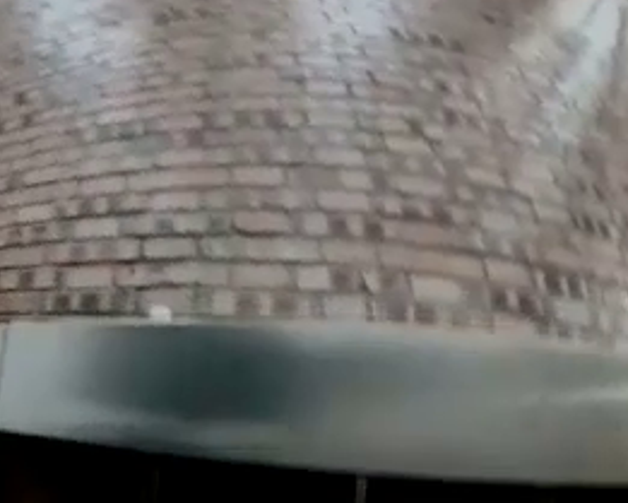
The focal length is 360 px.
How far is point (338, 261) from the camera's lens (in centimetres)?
79.5

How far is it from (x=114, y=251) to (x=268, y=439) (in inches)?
27.06

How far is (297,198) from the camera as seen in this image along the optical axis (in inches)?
33.61

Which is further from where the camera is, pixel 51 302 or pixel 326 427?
pixel 51 302

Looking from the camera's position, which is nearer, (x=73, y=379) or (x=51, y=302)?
(x=73, y=379)

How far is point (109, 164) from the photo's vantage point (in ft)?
2.754

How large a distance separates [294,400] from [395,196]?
765 millimetres

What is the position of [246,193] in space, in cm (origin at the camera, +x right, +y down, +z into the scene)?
(-14.0, -12.9, 84.1)

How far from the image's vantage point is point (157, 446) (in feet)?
0.542

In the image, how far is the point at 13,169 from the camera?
0.810m

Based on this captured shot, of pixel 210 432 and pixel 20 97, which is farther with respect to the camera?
pixel 20 97

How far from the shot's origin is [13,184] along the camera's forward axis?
2.582 feet

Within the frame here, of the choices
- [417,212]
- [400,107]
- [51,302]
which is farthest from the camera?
[400,107]

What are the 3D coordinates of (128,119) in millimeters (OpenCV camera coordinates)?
(-444, -379, 921)

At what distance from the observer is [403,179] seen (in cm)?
93.0

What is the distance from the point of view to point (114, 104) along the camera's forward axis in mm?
946

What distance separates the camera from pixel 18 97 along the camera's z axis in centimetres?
95.5

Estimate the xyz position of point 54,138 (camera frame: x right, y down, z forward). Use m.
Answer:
(-0.655, -0.368, 0.873)

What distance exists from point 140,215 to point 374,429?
740mm

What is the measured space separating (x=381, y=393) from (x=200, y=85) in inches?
39.91

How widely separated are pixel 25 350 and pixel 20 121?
3.551 feet

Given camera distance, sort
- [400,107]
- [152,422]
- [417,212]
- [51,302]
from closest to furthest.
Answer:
[152,422] < [51,302] < [417,212] < [400,107]

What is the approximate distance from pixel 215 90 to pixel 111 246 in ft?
1.713
